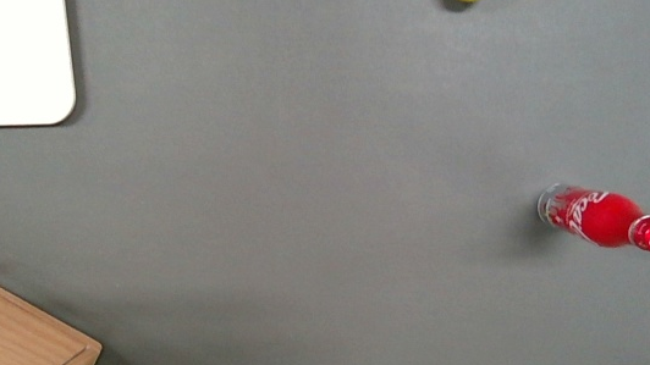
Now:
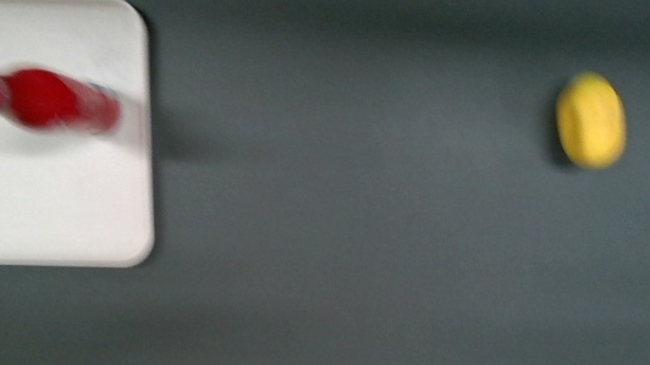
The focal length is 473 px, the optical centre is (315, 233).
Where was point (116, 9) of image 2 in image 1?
out of view
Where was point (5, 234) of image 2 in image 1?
out of view
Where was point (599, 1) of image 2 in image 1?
out of view
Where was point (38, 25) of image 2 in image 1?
out of view
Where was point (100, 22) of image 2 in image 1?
out of view
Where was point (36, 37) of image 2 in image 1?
out of view
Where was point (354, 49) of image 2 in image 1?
out of view
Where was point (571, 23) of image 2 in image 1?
out of view
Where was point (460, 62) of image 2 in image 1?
out of view
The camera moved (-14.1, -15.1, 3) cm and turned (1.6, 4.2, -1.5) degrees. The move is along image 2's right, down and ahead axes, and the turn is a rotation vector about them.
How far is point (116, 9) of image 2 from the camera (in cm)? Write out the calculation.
In image 1: out of view, so can't triangulate
Depth ≈ 46.1 cm
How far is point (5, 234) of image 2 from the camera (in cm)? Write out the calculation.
In image 1: out of view, so can't triangulate
Depth ≈ 49.3 cm
